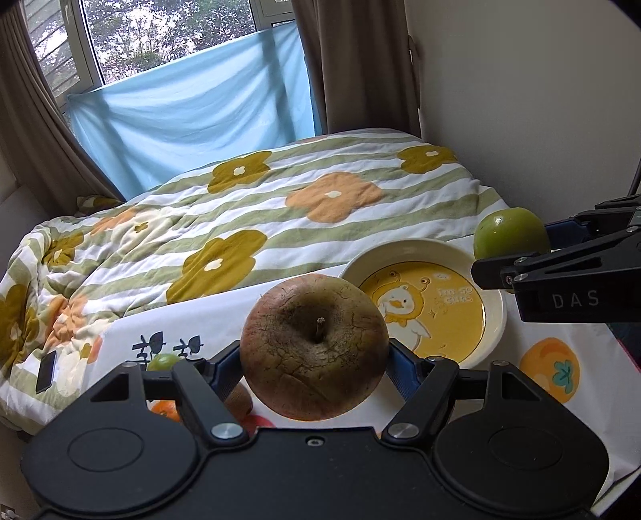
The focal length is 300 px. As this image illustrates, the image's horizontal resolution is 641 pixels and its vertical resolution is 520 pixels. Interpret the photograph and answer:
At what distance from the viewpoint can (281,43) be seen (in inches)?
44.67

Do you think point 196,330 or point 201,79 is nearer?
point 196,330

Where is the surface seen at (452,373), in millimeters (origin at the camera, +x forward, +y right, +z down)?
(87, 45, 31)

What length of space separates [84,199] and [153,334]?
1535 mm

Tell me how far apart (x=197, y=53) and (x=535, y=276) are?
160.7 centimetres

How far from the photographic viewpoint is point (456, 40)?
0.768 metres

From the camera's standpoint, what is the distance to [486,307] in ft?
1.007

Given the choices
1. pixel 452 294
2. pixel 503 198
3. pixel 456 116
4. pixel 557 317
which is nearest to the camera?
pixel 557 317

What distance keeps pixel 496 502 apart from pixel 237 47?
1632 mm

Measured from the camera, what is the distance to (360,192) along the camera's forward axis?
0.882m

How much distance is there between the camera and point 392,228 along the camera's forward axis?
2.416 feet

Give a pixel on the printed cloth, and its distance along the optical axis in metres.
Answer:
(551,365), 0.247 metres

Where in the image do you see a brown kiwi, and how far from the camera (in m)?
(240,398), 0.272 m

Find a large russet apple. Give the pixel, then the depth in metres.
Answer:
(315,346), 0.118 metres

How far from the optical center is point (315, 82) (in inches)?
48.57

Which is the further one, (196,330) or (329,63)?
(329,63)

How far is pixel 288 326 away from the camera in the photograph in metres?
0.121

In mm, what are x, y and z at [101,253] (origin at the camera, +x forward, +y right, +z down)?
(912, -801, -90)

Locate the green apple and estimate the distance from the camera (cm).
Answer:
(511,236), 14.5 cm

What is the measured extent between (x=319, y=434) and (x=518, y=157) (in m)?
1.082

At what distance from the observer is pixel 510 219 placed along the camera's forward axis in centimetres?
14.9

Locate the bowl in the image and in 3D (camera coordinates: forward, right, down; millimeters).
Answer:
[495,316], at (284, 198, 43)

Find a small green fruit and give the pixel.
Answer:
(162, 362)
